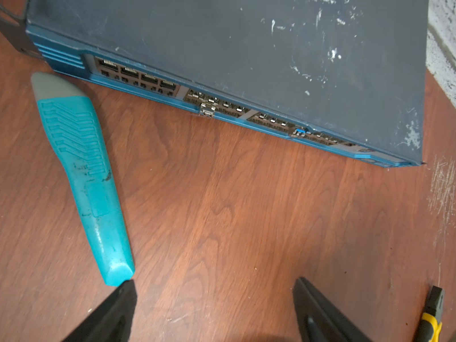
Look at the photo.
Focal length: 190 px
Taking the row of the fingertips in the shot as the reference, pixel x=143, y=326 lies below it.
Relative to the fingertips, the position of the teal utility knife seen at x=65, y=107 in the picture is higher.
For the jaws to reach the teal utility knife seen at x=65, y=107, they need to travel 106mm to the left, 68mm up and 79mm forward.
